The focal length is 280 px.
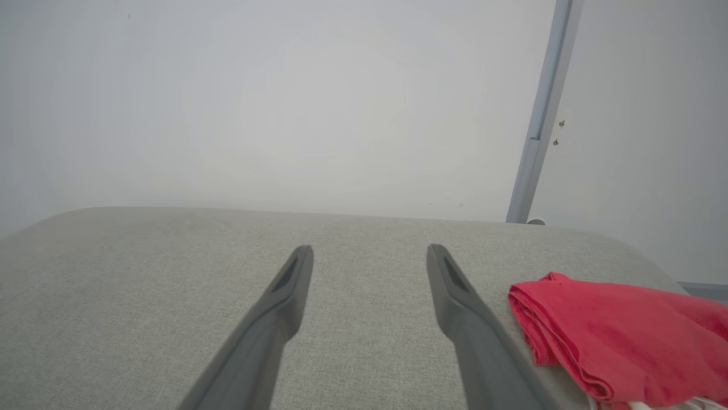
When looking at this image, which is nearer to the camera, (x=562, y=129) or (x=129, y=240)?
(x=129, y=240)

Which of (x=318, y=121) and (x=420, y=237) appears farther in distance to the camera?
(x=318, y=121)

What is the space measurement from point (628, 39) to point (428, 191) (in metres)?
0.47

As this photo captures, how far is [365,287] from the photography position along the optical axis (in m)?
0.31

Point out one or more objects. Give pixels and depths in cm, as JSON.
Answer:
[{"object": "garment", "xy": [620, 336], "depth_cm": 21.4}]

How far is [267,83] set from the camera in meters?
0.58

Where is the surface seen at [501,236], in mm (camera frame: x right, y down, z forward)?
(199, 46, 405)

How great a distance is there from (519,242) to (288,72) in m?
0.53

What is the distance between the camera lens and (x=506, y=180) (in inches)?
25.00

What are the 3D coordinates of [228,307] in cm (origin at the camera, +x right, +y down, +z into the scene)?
(-14.1, 10.8, 28.9)

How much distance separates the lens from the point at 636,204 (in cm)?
63.7

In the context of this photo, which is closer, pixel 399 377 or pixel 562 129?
pixel 399 377

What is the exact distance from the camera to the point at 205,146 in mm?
654

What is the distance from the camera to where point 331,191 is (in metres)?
0.69

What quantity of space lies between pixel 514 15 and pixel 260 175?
0.62 metres

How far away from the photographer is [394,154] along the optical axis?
0.63 m

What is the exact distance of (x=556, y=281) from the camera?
280 millimetres

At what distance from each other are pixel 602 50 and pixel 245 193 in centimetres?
81.7
